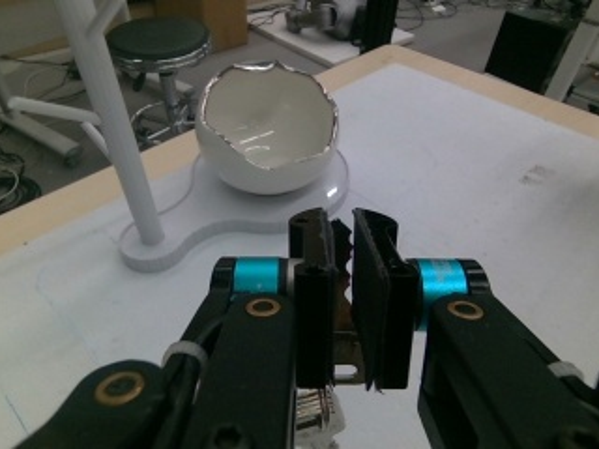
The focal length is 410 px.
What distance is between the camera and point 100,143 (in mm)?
313

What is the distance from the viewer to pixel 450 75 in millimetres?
683

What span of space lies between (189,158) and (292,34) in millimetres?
2084

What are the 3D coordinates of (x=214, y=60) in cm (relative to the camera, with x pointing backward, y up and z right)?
(-211.7, 85.5, -44.4)

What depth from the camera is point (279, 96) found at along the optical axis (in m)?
0.413

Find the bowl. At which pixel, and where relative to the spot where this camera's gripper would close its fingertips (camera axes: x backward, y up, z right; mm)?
(268, 131), offset (-316, 105, -42)

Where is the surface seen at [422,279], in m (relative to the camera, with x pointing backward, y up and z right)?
(-0.081, -0.011, 0.024)

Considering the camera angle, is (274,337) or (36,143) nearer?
(274,337)

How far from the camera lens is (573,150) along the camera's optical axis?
0.509 meters

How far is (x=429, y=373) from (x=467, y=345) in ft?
0.050

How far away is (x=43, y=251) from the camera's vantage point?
35.9 cm

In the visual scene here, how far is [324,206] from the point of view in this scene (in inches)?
15.61

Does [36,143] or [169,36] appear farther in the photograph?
[36,143]

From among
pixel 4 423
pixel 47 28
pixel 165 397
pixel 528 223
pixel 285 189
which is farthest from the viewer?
pixel 47 28

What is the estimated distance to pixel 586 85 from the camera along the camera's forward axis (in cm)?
202.5

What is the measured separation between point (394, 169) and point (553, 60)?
1.810 meters

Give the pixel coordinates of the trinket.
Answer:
(339,347)

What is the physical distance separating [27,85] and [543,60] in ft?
7.782

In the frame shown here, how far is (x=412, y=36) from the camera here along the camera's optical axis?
242.6cm
